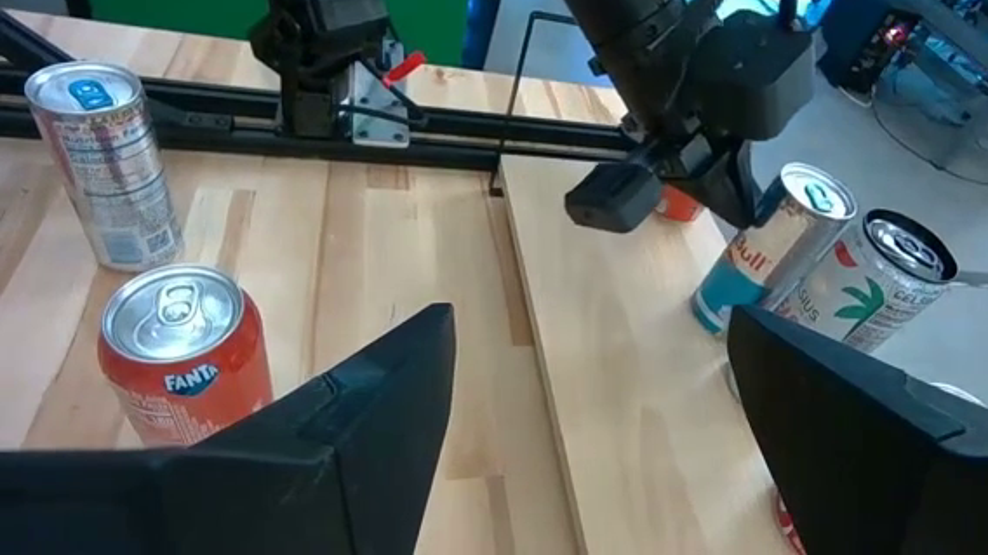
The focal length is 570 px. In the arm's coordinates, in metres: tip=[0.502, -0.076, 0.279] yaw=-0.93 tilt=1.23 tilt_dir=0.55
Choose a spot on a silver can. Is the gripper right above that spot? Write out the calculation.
Silver can: pixel (87, 100)
Going straight down, the gripper lands: below the image
Error right in the image ≈ -0.247 m
Error up in the image ≈ 0.211 m
Image right, in the arm's axes = (cos(yaw), sin(yaw)) = (cos(-0.93), sin(-0.93)) = (0.598, -0.802)
Image up, in the arm's axes = (-sin(yaw), cos(yaw)) = (0.802, 0.598)
Move = error right × image right + error up × image up = -0.247 × (0.598, -0.802) + 0.211 × (0.802, 0.598) = (0.022, 0.324) m
New position = tip + move = (0.502, -0.076) + (0.022, 0.324) = (0.524, 0.248) m
Distance to move = √(0.022² + 0.324²) = 0.325 m
Lined up (within 0.02 m)? 0.325 ≥ 0.02, so no
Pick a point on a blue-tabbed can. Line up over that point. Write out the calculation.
Blue-tabbed can: pixel (806, 206)
Going straight down, the gripper lands: below the image
Error right in the image ≈ 0.170 m
Error up in the image ≈ 0.203 m
Image right, in the arm's axes = (cos(yaw), sin(yaw)) = (cos(-0.93), sin(-0.93)) = (0.598, -0.802)
Image up, in the arm's axes = (-sin(yaw), cos(yaw)) = (0.802, 0.598)
Move = error right × image right + error up × image up = 0.170 × (0.598, -0.802) + 0.203 × (0.802, 0.598) = (0.264, -0.015) m
New position = tip + move = (0.502, -0.076) + (0.264, -0.015) = (0.766, -0.091) m
Distance to move = √(0.264² + (-0.015)²) = 0.264 m
Already lined up (within 0.02 m)? 0.264 ≥ 0.02, so no
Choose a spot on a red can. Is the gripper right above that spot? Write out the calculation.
Red can: pixel (180, 345)
Going straight down, the gripper lands: below the image
Error right in the image ≈ -0.140 m
Error up in the image ≈ 0.080 m
Image right, in the arm's axes = (cos(yaw), sin(yaw)) = (cos(-0.93), sin(-0.93)) = (0.598, -0.802)
Image up, in the arm's axes = (-sin(yaw), cos(yaw)) = (0.802, 0.598)
Move = error right × image right + error up × image up = -0.140 × (0.598, -0.802) + 0.080 × (0.802, 0.598) = (-0.020, 0.160) m
New position = tip + move = (0.502, -0.076) + (-0.020, 0.160) = (0.482, 0.084) m
Distance to move = √((-0.020)² + 0.160²) = 0.161 m
Lined up (within 0.02 m)? 0.161 ≥ 0.02, so no
